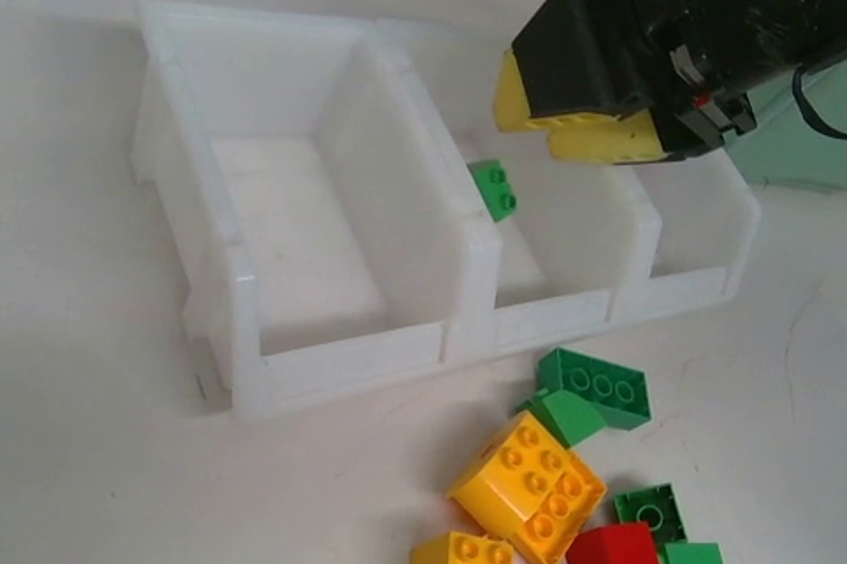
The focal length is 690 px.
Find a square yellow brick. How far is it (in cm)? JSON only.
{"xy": [517, 470], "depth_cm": 31.7}
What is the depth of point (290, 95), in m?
0.36
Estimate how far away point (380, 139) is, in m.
0.35
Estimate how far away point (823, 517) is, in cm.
46.1
